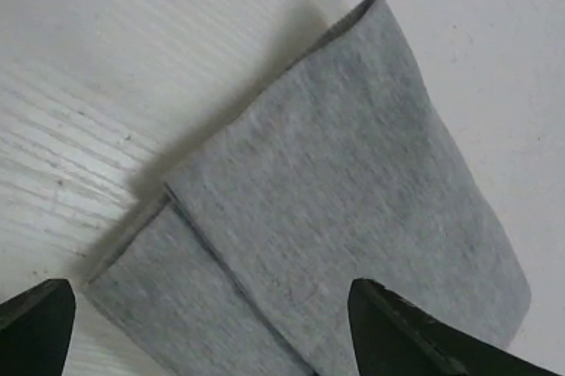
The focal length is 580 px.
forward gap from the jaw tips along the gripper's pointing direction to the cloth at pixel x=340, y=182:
0.08 m
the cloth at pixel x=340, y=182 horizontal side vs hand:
Right
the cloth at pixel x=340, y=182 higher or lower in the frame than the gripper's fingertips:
Higher
